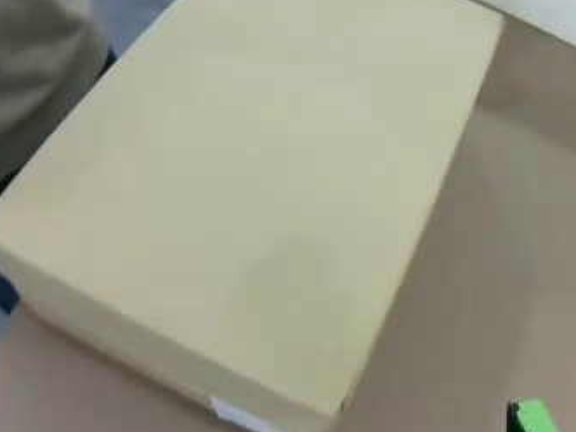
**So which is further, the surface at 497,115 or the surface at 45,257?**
The surface at 497,115.

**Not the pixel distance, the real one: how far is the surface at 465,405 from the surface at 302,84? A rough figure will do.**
About 0.24m.

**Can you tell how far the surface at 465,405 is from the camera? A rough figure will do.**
About 0.41m.

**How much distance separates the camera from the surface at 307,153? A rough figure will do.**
About 0.36m.

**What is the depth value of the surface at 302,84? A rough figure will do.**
About 0.39m.

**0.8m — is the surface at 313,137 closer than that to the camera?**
Yes.

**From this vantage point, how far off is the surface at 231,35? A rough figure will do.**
About 0.41m.

